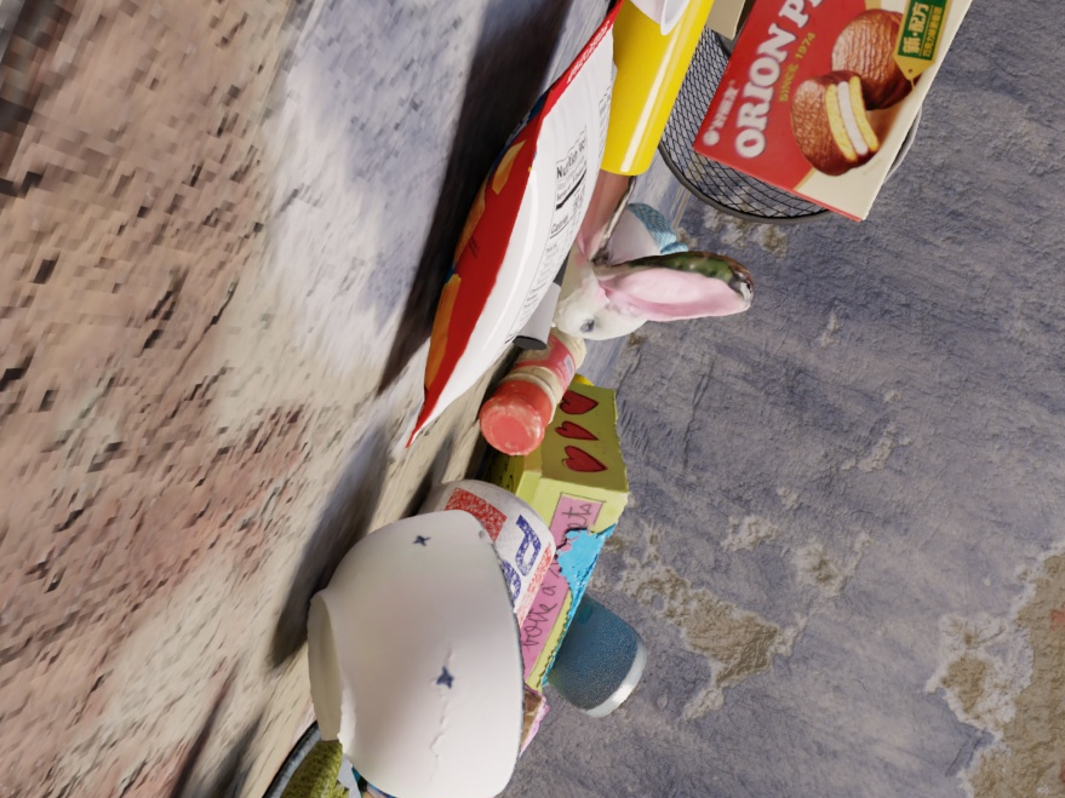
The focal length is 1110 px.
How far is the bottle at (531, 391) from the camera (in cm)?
71.3
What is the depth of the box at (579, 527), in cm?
80.7
